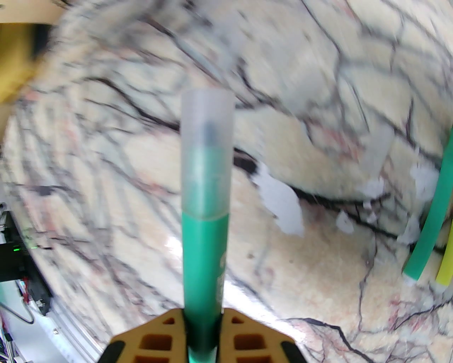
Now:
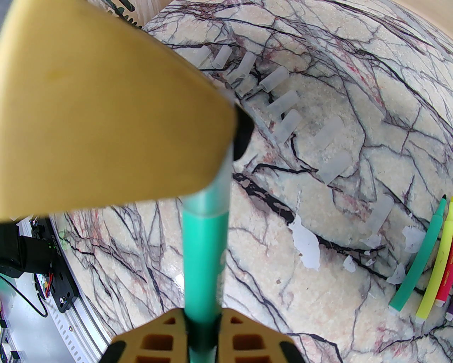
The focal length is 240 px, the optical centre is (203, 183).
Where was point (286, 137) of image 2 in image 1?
[232, 66]
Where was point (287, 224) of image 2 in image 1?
[250, 177]
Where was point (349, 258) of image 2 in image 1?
[344, 215]
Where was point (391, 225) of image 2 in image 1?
[394, 165]
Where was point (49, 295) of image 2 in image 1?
[31, 300]
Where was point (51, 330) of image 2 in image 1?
[41, 336]
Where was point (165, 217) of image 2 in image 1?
[107, 193]
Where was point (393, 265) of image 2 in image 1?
[403, 218]
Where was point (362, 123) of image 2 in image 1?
[333, 38]
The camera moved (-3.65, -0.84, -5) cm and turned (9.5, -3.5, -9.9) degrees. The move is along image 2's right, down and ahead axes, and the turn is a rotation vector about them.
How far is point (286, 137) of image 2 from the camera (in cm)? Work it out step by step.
In image 1: (232, 66)
Lens distortion: too large to triangulate
Depth by eye ≈ 22.6 cm
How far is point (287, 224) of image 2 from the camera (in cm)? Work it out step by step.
In image 1: (250, 177)
Lens distortion: too large to triangulate
Depth by eye ≈ 20.3 cm
